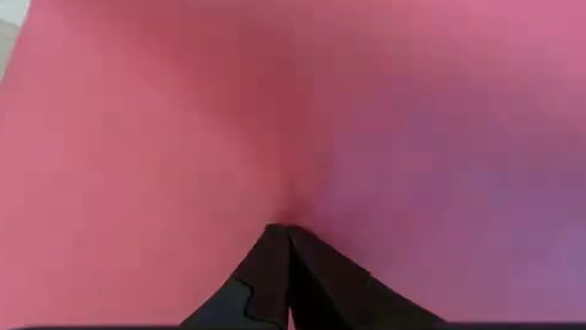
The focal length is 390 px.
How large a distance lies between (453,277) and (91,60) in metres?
0.115

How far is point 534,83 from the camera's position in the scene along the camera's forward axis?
0.335ft

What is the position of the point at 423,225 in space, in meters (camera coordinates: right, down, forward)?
(0.034, 0.016, 0.108)

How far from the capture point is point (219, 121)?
0.352 ft

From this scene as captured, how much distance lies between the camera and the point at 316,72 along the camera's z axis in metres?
0.104

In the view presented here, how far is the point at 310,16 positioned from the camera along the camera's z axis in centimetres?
10.2

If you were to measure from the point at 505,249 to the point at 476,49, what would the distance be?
0.052 meters

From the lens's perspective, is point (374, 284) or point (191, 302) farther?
point (191, 302)

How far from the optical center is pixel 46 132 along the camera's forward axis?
108mm

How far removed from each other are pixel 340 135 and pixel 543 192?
0.053 meters

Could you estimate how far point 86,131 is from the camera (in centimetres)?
10.7

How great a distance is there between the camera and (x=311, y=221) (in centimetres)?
10.9

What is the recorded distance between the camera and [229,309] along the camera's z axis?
5.9 cm

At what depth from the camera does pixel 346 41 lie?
0.335 ft

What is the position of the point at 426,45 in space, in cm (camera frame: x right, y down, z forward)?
(3.3, -2.9, 10.2)

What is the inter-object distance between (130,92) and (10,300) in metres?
0.076

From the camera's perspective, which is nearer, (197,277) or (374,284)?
(374,284)

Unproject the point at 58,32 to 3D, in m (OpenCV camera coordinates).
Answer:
(-0.065, -0.037, 0.105)

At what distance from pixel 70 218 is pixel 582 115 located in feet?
0.456
